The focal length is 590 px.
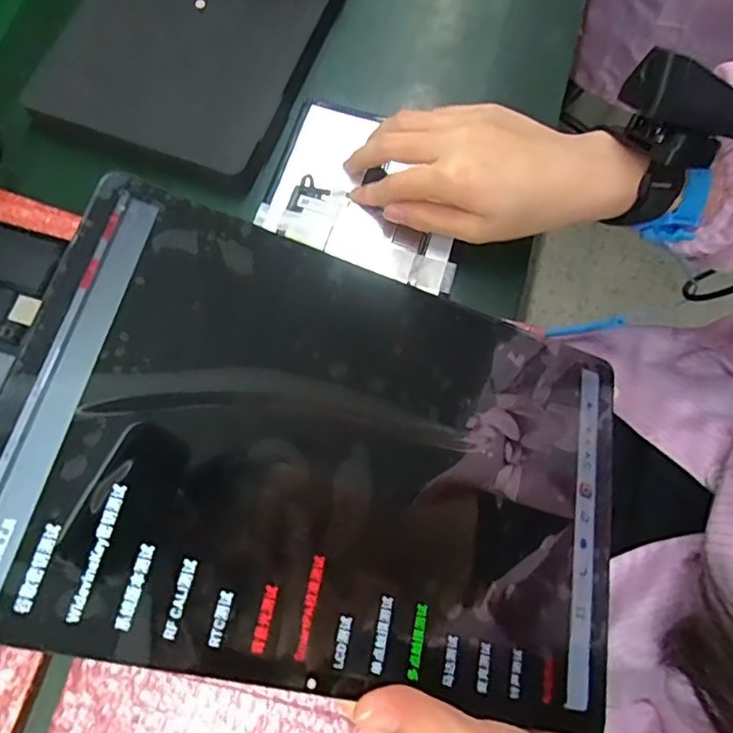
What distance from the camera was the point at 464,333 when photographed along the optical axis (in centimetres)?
27.2

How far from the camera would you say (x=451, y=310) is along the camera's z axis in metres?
0.274

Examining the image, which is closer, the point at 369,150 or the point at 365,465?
the point at 365,465

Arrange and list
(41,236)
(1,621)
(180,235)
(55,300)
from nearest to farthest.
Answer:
(1,621) → (55,300) → (180,235) → (41,236)

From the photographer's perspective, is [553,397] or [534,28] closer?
[553,397]

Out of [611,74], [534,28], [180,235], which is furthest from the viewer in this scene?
[611,74]

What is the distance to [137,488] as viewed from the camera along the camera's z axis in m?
0.204

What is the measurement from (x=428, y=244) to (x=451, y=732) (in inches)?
9.88

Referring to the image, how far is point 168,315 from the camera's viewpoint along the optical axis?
222 mm

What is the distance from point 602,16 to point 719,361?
55.1cm

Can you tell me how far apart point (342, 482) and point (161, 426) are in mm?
70

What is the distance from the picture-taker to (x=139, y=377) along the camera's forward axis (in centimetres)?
21.2

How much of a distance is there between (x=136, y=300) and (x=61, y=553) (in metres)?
0.089

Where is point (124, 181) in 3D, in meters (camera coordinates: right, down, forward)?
(-0.095, -0.073, 0.227)

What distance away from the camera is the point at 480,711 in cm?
23.0

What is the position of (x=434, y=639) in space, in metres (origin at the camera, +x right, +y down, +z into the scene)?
(0.026, 0.103, 0.231)

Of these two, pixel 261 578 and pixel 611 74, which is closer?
pixel 261 578

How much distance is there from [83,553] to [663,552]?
1.230ft

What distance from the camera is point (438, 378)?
25.9 centimetres

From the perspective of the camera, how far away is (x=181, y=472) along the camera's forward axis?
21.0cm

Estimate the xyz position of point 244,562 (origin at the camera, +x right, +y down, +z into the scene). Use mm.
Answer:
(-43, 68, 210)

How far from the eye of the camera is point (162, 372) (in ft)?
0.707

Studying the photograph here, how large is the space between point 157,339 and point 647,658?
38.1 centimetres
